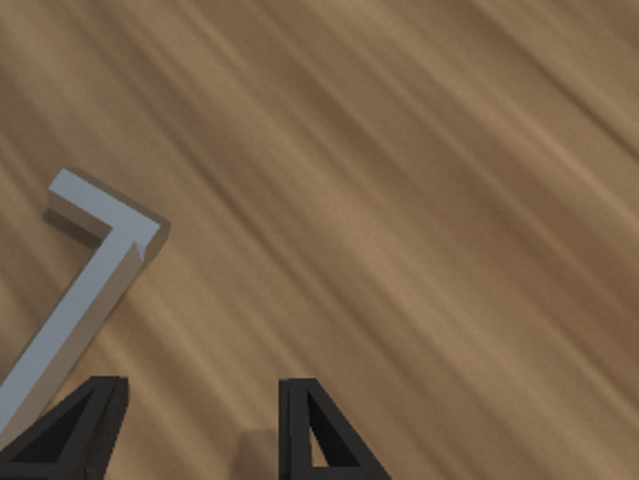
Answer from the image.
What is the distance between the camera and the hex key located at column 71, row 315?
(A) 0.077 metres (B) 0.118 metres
(B)
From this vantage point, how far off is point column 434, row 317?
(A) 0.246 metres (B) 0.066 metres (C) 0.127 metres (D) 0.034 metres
(C)
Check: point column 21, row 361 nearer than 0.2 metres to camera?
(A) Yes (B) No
(A)
